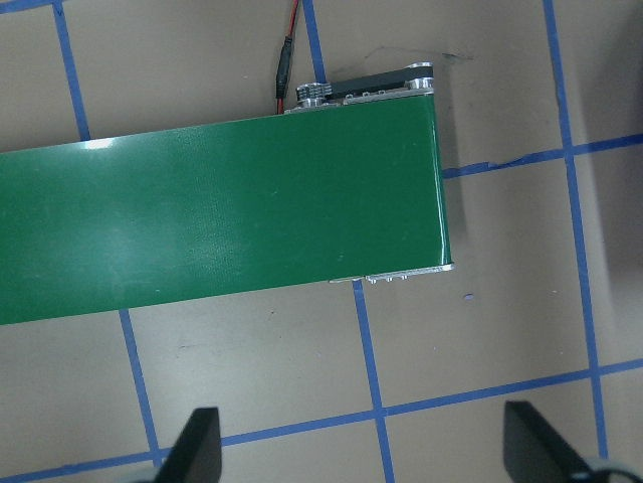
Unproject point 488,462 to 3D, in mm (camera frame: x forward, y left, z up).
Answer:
(515, -179, -249)

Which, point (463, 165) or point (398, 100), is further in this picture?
point (463, 165)

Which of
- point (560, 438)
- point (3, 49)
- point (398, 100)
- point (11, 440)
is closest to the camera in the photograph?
point (560, 438)

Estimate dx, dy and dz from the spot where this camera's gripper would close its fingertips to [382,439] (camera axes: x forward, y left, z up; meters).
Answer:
(0.348, -0.049, -0.160)

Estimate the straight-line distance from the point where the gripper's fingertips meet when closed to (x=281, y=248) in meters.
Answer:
0.27

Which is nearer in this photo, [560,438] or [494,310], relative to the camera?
[560,438]

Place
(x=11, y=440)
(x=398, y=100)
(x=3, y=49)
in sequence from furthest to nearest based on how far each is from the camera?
(x=11, y=440) → (x=3, y=49) → (x=398, y=100)

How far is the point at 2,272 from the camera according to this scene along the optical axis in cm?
41.1

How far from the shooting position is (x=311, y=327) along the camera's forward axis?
493mm

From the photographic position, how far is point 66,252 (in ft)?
1.35

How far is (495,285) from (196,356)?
1.072ft

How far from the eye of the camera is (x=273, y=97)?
46.7 centimetres

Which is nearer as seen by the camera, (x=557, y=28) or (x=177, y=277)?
(x=177, y=277)

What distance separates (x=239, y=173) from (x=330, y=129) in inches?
3.47

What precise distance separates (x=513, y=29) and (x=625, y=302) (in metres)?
0.31

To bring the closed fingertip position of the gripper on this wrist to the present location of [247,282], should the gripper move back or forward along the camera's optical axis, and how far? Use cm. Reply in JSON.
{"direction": "forward", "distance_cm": 25.7}

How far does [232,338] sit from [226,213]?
0.496ft

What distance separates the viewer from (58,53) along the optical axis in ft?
1.50

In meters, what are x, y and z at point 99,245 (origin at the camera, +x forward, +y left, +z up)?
(0.411, 0.201, -0.006)

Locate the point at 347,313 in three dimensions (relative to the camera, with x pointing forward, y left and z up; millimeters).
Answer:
(493, -21, -80)

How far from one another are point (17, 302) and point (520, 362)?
50.2 cm

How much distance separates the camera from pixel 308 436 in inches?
19.90

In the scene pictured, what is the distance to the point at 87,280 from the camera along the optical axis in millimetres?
413

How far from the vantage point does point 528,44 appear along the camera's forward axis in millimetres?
469

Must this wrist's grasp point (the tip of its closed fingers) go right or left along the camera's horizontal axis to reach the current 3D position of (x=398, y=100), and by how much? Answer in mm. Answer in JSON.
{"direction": "right", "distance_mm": 51}

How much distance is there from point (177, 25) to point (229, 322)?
30.4 centimetres

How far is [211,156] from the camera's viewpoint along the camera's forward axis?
1.331 ft
